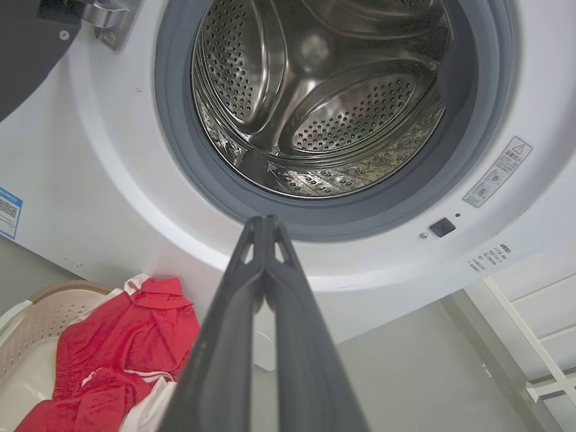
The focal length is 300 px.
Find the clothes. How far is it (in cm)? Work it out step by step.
Position in the image: (120, 348)
Edges: (71, 325), (138, 402)
Span in pixels = √((138 - 71)² + (402 - 325)²) = 102 px
Real span ≈ 14.2 cm
Distance = focal length × real span / span in pixels = 300 × 14.2 / 102 = 41.8 cm
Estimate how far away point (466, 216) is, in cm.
35.1
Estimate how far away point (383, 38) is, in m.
0.576
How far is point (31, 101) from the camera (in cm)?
31.3
